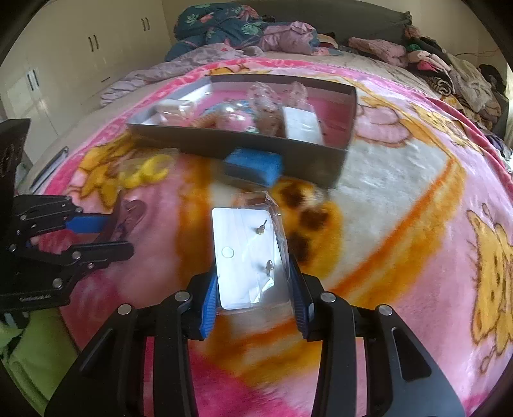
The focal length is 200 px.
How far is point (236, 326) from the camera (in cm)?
10.8
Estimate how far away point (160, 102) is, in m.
0.255
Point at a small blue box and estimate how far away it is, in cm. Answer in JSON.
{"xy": [259, 167], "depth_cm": 14.8}
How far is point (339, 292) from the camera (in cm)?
11.0
